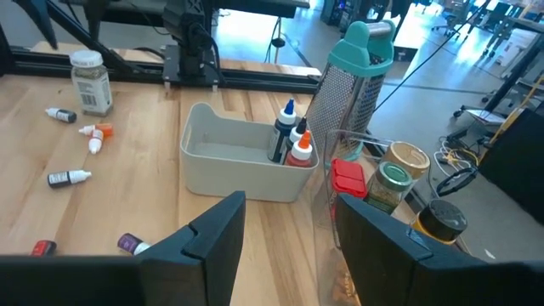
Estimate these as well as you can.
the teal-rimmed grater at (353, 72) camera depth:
43 cm.
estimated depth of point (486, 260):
155 cm.
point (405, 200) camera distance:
49 cm.
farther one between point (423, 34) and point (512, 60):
Point (423, 34).
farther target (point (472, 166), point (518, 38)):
Point (518, 38).
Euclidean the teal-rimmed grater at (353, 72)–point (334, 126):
10 cm.
